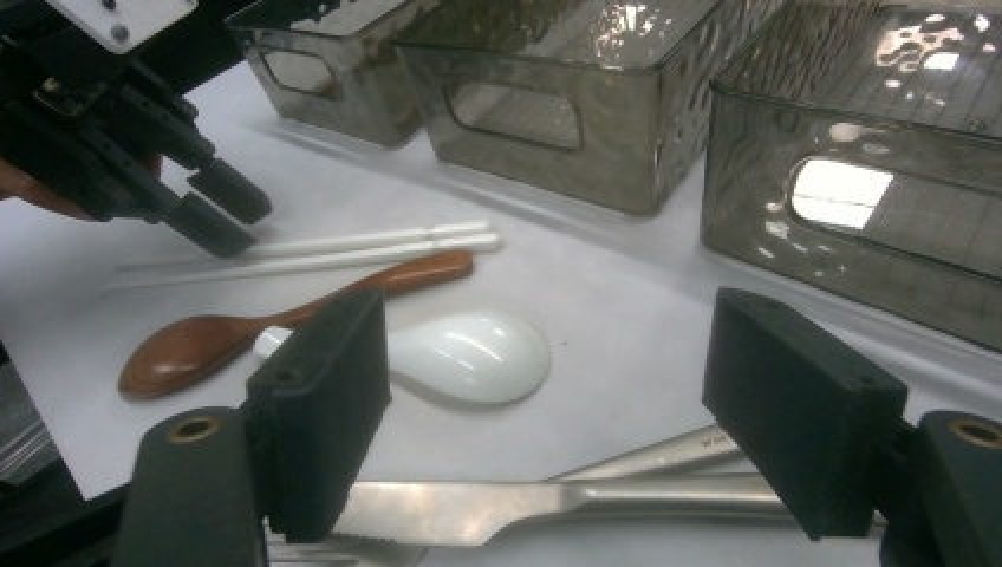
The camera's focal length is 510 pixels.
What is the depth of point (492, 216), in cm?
27.8
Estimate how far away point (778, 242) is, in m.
0.197
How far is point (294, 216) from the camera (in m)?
0.319
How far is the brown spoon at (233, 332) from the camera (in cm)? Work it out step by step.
Real span: about 16.1 cm
Edges: (119, 378), (435, 253)
Apparent span = sqrt((435 - 119)^2 + (378 - 253)^2) = 340 px
Depth = focal length * real span / apparent span = 510 * 16.1 / 340 = 24.1 cm
